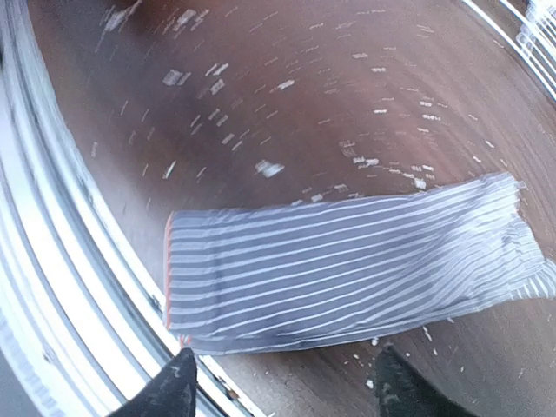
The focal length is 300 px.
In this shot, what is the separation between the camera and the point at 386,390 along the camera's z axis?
7.9cm

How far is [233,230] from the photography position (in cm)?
18.1

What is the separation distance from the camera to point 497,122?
21.5cm

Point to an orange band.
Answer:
(167, 269)

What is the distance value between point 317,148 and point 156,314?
0.154 metres

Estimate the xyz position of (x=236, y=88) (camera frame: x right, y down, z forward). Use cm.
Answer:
(-3.3, -8.6, 20.1)

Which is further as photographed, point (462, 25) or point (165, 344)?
point (462, 25)

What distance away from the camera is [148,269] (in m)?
0.174

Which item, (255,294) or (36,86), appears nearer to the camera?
(255,294)

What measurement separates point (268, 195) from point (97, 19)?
0.807ft

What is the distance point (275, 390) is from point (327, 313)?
62mm

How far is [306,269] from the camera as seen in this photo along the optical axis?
177mm

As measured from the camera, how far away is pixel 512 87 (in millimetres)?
227

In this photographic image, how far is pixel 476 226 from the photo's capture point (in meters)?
0.194

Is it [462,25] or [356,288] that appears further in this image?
[462,25]

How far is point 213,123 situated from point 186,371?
0.522 ft

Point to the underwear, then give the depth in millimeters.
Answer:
(348, 269), 179 millimeters

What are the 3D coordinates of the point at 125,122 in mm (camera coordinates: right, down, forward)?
(-115, -62, 191)

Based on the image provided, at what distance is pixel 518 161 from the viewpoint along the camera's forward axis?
0.209 meters
